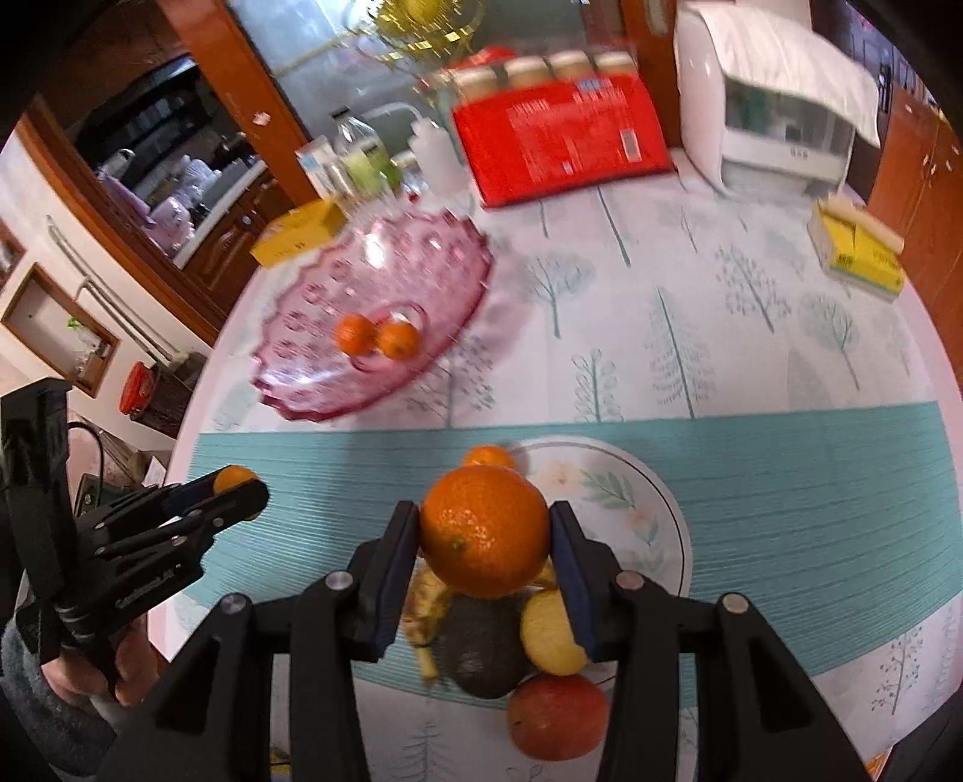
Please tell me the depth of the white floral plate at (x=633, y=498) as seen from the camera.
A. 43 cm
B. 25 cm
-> B.
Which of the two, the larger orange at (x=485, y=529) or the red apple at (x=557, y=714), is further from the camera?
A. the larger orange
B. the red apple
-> B.
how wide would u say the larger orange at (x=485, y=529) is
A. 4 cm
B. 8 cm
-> A.
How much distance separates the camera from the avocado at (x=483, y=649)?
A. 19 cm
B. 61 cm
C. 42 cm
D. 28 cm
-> A.
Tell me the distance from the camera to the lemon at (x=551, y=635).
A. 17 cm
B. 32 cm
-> A.
